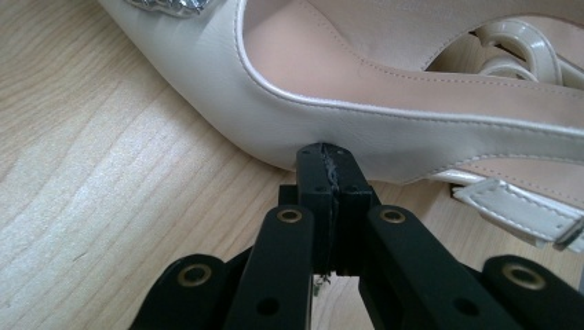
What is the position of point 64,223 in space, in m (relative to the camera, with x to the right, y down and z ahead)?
(-0.073, 0.019, 0.095)

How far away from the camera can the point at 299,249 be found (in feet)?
0.20

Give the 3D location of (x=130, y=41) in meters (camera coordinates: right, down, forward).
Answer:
(-0.063, -0.048, 0.114)

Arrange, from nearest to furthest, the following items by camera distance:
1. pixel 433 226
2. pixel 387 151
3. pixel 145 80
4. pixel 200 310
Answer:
pixel 200 310, pixel 387 151, pixel 145 80, pixel 433 226

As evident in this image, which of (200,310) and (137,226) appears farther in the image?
(137,226)

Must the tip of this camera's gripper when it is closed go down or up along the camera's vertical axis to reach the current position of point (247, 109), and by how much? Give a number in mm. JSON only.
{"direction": "up", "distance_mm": 26}

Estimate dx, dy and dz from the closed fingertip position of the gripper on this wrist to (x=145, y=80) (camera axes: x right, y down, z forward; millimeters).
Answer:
(-66, -40, 0)

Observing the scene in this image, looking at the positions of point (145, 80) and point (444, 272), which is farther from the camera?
point (145, 80)

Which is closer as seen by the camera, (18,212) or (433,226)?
(18,212)

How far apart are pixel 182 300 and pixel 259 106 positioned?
0.06 meters

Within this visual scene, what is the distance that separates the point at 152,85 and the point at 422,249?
10.7cm

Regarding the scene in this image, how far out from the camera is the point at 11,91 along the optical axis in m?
0.10

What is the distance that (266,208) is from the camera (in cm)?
12.0

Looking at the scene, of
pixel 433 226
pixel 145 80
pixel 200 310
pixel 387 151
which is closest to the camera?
pixel 200 310

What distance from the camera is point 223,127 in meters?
0.11

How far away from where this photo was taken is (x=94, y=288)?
94 mm

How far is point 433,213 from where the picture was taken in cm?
15.1

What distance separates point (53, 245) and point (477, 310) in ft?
0.37

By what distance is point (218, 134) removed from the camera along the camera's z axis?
12.0 cm

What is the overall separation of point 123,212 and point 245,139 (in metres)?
0.05

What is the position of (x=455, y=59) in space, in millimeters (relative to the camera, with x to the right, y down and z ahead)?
(98, -63, 178)

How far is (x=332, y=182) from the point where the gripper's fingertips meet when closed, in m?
0.04

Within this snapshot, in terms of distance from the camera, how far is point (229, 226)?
0.372 feet

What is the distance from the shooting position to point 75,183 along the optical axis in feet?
0.32

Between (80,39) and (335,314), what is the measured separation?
5.65 inches

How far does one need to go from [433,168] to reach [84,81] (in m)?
0.12

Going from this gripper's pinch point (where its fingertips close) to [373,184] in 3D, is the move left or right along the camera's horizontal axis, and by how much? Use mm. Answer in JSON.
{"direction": "right", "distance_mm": 27}
